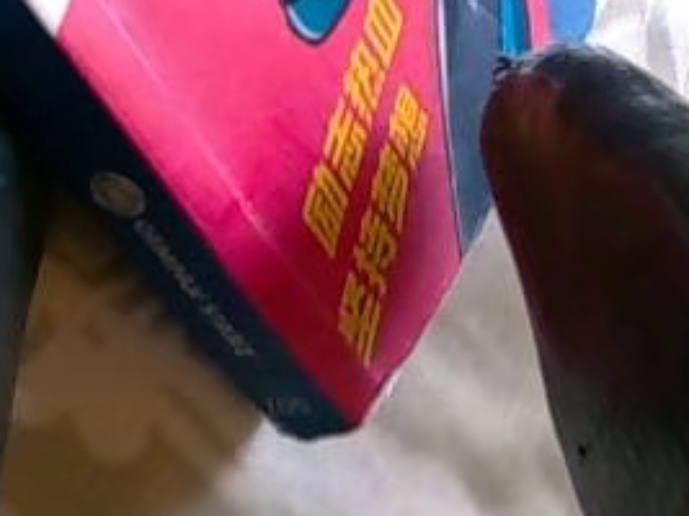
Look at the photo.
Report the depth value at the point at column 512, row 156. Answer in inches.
About 3.8 in.
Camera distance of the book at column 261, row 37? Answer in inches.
About 3.7 in.
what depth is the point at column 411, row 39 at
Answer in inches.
About 4.5 in.
